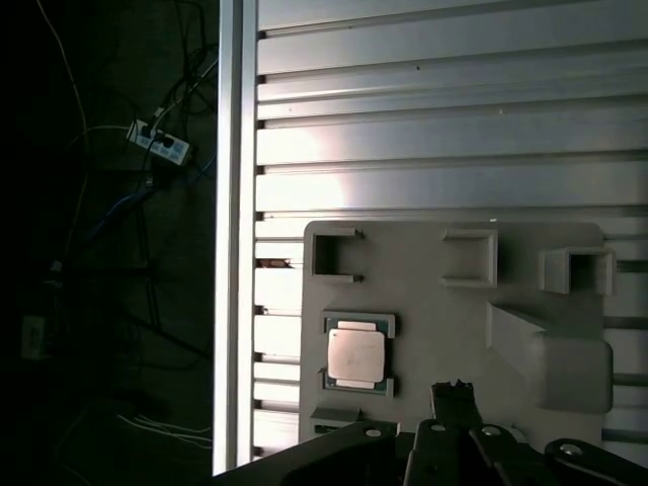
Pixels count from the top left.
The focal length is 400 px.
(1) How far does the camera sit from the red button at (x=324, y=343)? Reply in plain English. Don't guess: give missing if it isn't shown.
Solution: missing
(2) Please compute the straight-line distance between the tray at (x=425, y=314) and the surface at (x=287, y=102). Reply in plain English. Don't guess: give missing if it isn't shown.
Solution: Straight line: 0.205 meters.
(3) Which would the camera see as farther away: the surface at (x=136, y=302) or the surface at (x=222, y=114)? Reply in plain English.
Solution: The surface at (x=136, y=302) sits farther back.
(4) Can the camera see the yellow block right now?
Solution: Nope
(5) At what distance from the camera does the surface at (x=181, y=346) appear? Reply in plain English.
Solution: That's 1.172 meters.
